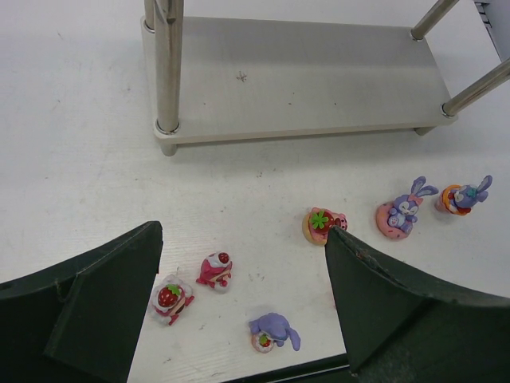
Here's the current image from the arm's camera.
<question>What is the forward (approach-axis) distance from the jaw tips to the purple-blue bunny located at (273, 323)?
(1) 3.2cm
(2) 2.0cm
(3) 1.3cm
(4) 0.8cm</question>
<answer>(1)</answer>
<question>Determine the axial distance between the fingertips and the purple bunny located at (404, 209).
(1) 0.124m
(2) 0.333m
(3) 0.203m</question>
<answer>(3)</answer>
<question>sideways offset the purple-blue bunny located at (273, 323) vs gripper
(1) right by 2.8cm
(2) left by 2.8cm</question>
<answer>(1)</answer>
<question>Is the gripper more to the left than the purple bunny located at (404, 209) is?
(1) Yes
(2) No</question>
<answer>(1)</answer>
